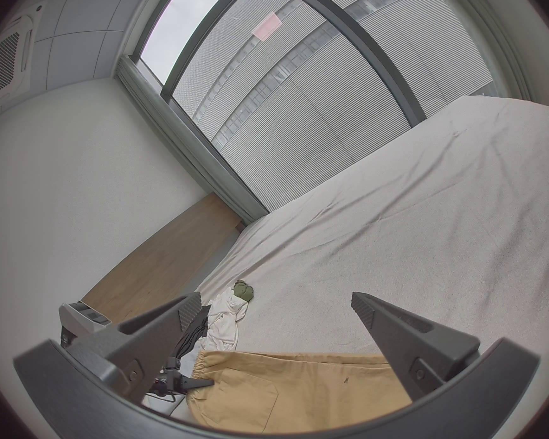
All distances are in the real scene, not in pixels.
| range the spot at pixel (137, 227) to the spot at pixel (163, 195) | 0.351 m. |
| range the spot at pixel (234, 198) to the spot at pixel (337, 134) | 0.978 m. |
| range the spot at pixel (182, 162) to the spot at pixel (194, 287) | 1.115 m. |
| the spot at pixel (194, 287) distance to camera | 1.003 m. |
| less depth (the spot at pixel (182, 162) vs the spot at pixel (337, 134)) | The spot at pixel (337, 134). |
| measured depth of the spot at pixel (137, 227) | 0.939 m. |
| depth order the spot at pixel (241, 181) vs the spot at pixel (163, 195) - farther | The spot at pixel (241, 181). |
